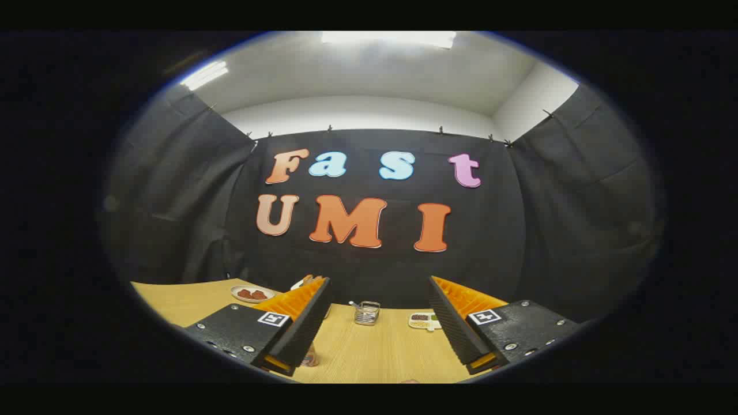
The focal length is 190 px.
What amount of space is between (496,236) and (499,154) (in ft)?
2.072

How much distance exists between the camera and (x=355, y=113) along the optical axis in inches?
65.97

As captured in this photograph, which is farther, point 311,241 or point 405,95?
point 405,95

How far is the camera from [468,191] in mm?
962

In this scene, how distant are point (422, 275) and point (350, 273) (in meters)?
0.366

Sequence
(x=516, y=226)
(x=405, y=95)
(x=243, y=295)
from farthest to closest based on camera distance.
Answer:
(x=405, y=95) > (x=516, y=226) > (x=243, y=295)

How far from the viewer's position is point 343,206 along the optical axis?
0.997 m

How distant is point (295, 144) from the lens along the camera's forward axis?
3.728 ft

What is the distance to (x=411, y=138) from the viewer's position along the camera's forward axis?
1068 millimetres

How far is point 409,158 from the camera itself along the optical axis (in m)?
1.029

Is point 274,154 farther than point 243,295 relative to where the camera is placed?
Yes

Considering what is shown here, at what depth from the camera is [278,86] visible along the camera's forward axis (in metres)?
1.512

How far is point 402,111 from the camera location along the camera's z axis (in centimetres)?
171.1

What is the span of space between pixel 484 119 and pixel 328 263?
245.2 centimetres

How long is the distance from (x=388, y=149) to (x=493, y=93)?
185.9 centimetres

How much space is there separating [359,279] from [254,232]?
0.730 m

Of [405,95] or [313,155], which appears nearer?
[313,155]

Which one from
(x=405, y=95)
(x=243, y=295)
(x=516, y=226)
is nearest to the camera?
(x=243, y=295)

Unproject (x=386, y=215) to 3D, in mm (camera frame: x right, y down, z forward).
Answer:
(61, 1, 966)

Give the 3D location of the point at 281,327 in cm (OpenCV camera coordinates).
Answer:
(-4.4, 6.1, 6.6)

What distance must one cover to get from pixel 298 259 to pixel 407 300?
63.7cm

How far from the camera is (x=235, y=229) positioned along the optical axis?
97.6 centimetres

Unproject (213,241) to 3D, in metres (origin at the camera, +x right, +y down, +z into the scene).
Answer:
(-1.006, 0.187, 0.852)
